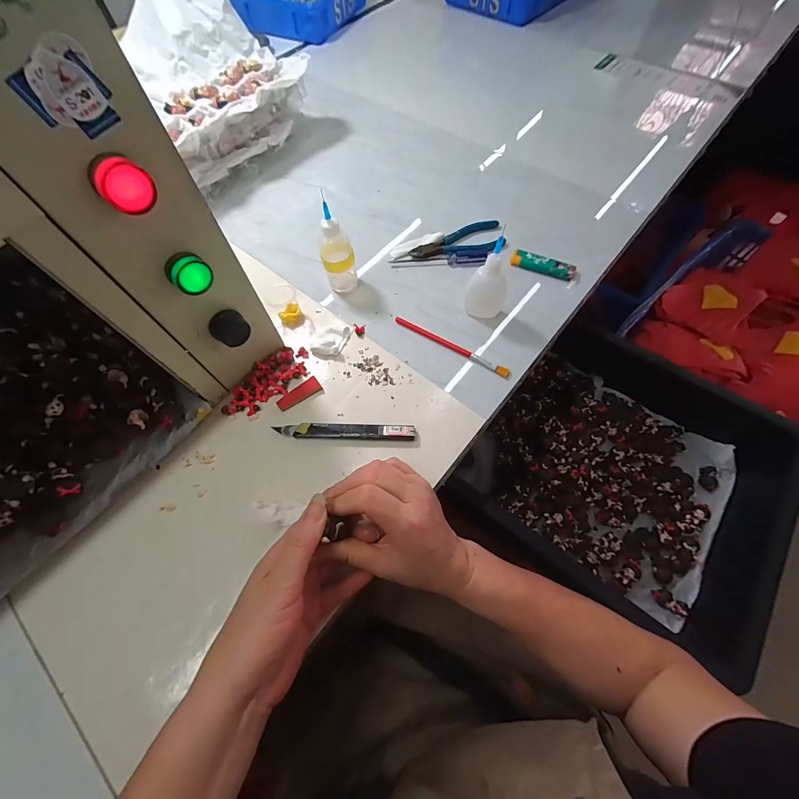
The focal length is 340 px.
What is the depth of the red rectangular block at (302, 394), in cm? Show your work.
Edge pixels: (277, 406), (319, 382)
True span parallel to the image plane ~ 5.3 cm
Apparent span = sqrt((319 - 277)**2 + (406 - 382)**2) = 48 px
Depth = focal length * true span / apparent span = 340 * 5.3 / 48 = 37.5 cm
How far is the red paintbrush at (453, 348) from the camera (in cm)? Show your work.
Edge pixels: (394, 318), (510, 375)
True span parallel to the image plane ~ 14.8 cm
Apparent span = sqrt((510 - 394)**2 + (375 - 318)**2) = 129 px
Depth = focal length * true span / apparent span = 340 * 14.8 / 129 = 39.0 cm
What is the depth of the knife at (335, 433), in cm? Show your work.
Edge pixels: (274, 430), (416, 432)
True span parallel to the image plane ~ 14.4 cm
Apparent span = sqrt((416 - 274)**2 + (432 - 430)**2) = 142 px
Depth = focal length * true span / apparent span = 340 * 14.4 / 142 = 34.5 cm
